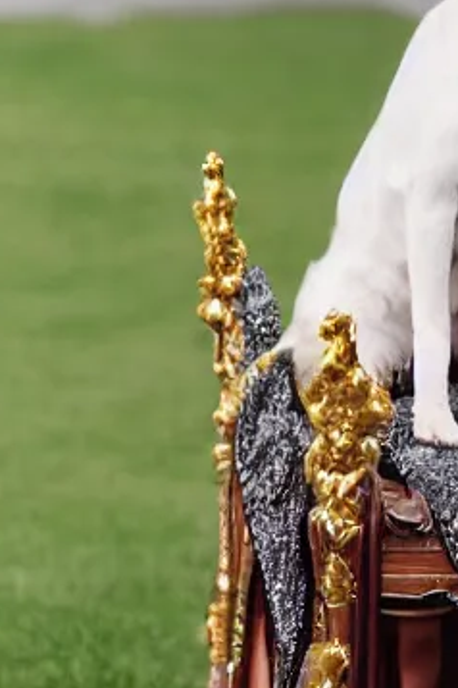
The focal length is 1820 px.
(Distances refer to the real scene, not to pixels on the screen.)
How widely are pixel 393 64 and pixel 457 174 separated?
364 millimetres

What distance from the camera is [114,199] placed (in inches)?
246

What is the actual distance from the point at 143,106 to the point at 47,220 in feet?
4.05

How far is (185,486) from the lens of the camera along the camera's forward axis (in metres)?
4.18

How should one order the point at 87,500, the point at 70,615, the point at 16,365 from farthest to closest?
the point at 16,365 → the point at 87,500 → the point at 70,615

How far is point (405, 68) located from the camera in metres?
2.19

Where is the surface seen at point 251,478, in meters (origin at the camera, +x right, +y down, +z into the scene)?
(0.03, 0.17, 2.29)

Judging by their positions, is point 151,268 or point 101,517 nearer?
point 101,517

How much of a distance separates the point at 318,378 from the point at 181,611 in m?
1.63

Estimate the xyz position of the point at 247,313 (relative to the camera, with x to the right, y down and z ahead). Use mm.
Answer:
(26, -43, 2553)

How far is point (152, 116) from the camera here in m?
7.11

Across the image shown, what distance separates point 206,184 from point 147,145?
4276 mm

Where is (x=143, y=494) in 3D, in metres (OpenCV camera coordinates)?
(-0.19, 0.34, 4.13)

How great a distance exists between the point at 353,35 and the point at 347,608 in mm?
5528

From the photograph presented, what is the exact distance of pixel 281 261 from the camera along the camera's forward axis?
5512mm

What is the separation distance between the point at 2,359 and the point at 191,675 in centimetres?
187

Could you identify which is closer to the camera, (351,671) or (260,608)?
(351,671)

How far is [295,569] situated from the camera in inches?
84.9

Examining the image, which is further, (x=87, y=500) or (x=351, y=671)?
(x=87, y=500)

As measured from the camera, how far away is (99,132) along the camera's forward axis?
695 centimetres

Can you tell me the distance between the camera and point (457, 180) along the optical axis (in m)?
2.08

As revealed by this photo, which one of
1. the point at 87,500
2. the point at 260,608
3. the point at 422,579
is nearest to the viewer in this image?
the point at 422,579

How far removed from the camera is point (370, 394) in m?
1.99
